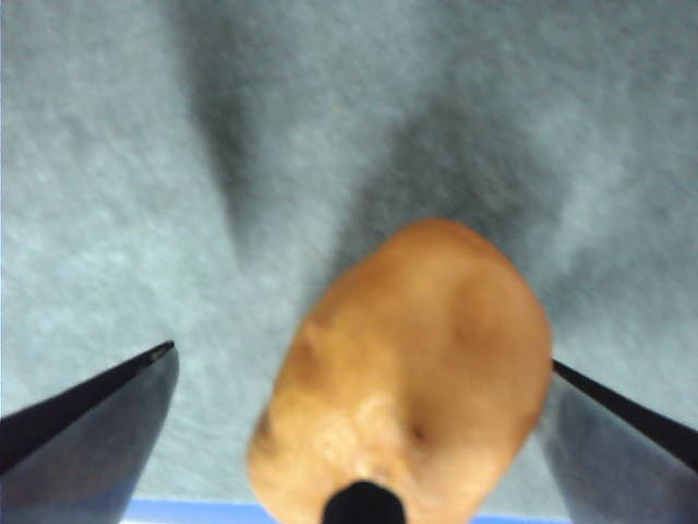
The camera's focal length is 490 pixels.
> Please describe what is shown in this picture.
A rounded, orange-brown object resembling a potato lies on a grey surface between the two fingers of a gripper.
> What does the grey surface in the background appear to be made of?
It appears to be made of a soft, felt-like fabric.
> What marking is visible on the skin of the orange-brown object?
A small, dark dimple
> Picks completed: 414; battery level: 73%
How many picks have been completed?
414 picks
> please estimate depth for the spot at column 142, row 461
4.3 inches
